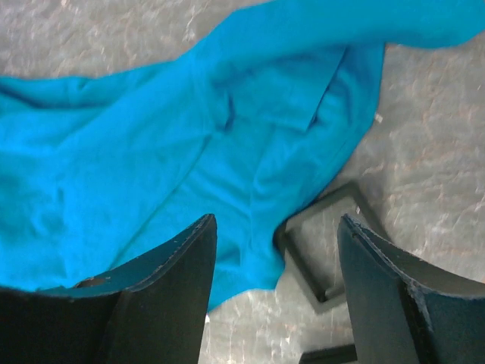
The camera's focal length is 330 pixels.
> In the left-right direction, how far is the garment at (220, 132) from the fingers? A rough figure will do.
42 millimetres to the left
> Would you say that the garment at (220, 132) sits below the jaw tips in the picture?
No
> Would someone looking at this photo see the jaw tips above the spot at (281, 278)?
Yes
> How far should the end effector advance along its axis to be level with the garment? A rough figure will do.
About 99 millimetres
